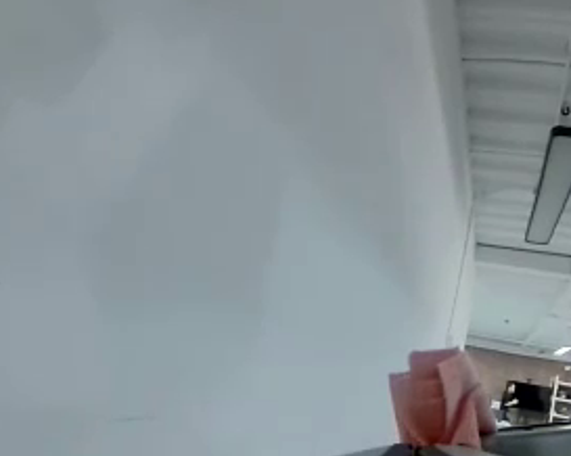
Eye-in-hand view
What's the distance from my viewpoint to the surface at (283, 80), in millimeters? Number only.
407
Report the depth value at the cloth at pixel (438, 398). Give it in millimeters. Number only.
132
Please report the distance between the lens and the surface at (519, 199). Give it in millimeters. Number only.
1874
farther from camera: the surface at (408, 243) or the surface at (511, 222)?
surface at (511, 222)
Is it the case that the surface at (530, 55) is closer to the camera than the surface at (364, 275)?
no
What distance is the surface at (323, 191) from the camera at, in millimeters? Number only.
510
